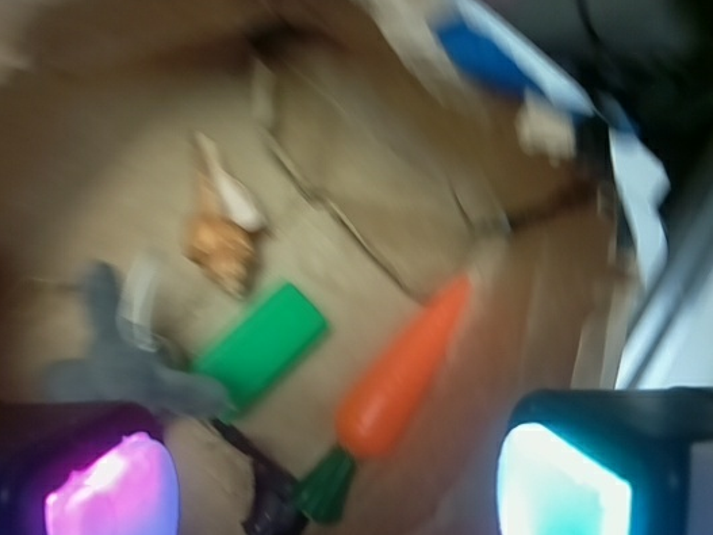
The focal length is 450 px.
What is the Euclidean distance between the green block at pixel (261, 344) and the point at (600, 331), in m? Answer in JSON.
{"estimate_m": 0.127}
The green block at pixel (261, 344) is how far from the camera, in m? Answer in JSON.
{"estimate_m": 0.189}
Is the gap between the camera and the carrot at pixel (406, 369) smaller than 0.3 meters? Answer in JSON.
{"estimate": true}
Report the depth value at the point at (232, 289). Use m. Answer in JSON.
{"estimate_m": 0.183}
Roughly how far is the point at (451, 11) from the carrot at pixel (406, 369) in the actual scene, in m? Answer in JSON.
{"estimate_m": 0.140}
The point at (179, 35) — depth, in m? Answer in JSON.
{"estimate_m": 0.181}
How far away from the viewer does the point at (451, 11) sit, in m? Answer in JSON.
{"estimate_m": 0.140}
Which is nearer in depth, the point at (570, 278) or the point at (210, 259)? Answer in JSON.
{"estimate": "point at (570, 278)"}
